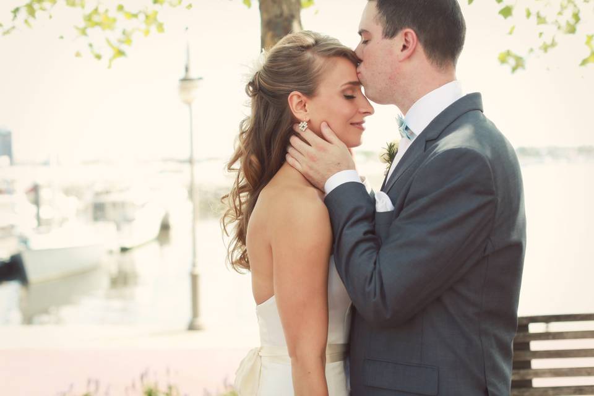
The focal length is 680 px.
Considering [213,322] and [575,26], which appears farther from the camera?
[213,322]

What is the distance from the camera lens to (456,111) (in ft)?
7.57

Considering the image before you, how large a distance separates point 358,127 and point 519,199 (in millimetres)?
716

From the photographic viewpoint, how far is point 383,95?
2498mm

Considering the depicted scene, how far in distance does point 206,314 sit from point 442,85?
43.0 ft

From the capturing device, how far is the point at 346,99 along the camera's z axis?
2.59 metres

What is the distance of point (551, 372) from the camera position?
4.02 m

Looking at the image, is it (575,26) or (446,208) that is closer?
(446,208)

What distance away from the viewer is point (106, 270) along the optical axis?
27297mm

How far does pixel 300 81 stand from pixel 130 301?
16.3 m

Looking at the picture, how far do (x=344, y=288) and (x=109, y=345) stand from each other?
954 cm

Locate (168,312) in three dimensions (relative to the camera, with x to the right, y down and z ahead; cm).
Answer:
(-297, 264, 1570)

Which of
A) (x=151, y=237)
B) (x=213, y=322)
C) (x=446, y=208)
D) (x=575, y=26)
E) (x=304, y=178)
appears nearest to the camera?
(x=446, y=208)

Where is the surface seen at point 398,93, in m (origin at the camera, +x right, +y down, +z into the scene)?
(0.37, -0.38, 2.46)

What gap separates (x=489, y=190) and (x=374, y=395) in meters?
0.77

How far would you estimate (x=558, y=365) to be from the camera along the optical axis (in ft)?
26.9

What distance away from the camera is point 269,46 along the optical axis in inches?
171

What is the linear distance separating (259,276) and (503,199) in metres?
0.93

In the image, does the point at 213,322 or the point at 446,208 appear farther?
the point at 213,322

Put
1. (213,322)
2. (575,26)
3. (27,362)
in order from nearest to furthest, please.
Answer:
(575,26)
(27,362)
(213,322)

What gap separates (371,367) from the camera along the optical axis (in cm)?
224

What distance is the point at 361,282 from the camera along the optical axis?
6.77 ft

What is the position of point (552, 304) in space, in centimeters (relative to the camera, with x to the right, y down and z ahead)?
(527, 219, 1399)
